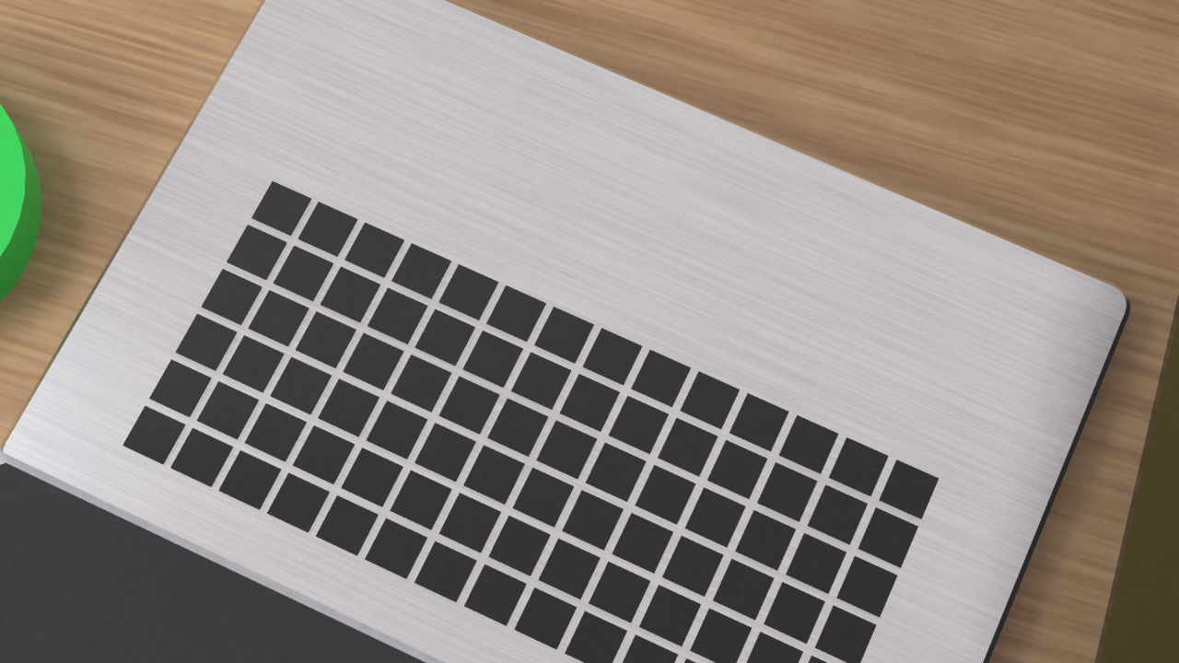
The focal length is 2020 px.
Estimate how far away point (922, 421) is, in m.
0.713
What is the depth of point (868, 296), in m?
0.728
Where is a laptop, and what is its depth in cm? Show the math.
Pixel: (532, 381)
Edges: (67, 331), (1122, 331)
Apparent size = 1122 − 67 = 1055 px
Physical size ≈ 37.7 cm
Depth = focal length × physical size / apparent size = 2020 × 37.7 / 1055 = 72.2 cm
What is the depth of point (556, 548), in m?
0.696
